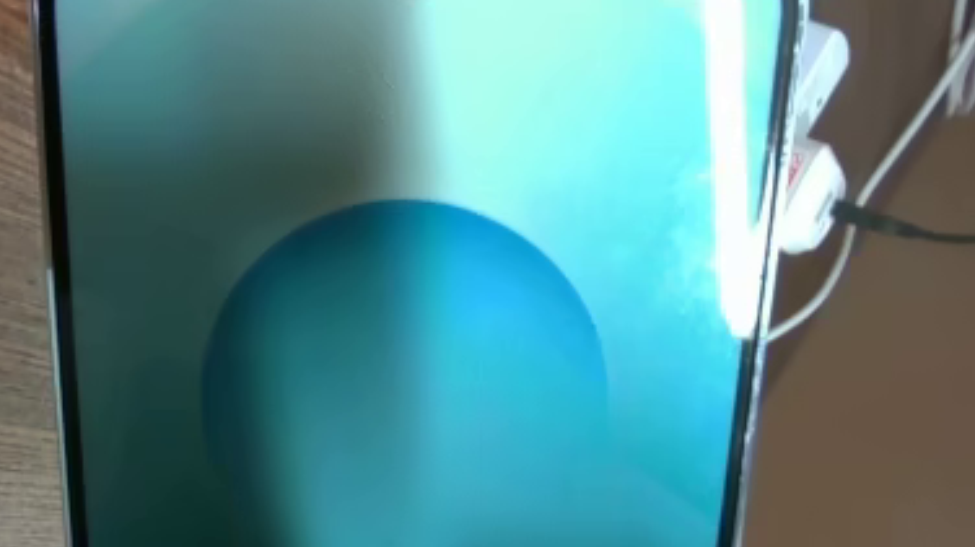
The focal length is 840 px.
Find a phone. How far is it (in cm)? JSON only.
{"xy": [413, 117], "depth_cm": 7.2}
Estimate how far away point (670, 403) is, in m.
0.078
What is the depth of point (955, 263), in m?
0.723
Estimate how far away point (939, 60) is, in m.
0.653
